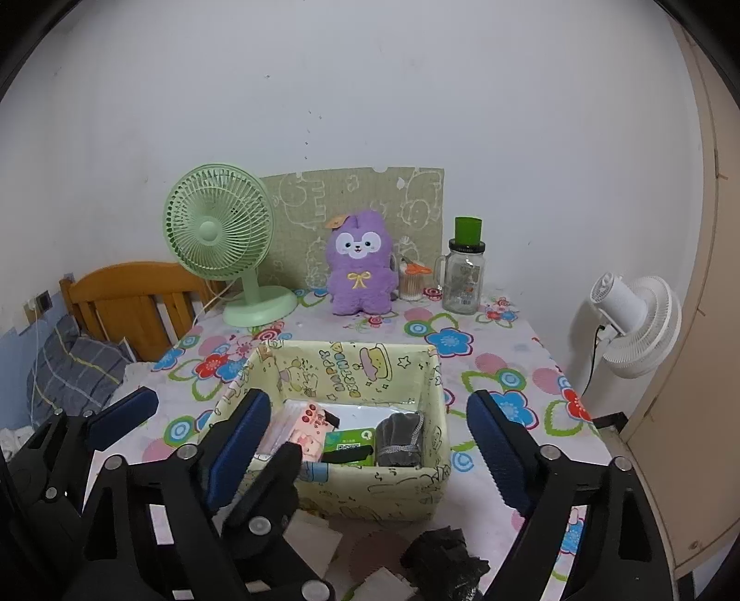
<question>What is the distance between the camera and the surface at [292, 530]? (in cm)</question>
<answer>16.1</answer>
<question>Could you estimate how far the surface at [369, 260] is from the camera? (in cm)</question>
<answer>53.8</answer>
<question>Give me the direct distance from the surface at [419, 363] to the surface at [292, 530]. (in cm)</question>
<answer>20.4</answer>
<question>the surface at [513, 429] vs the surface at [353, 549], which is further away</question>
<answer>surface at [353, 549]</answer>
<question>Depth to the surface at [364, 372], please. (in cm)</question>
<answer>30.5</answer>
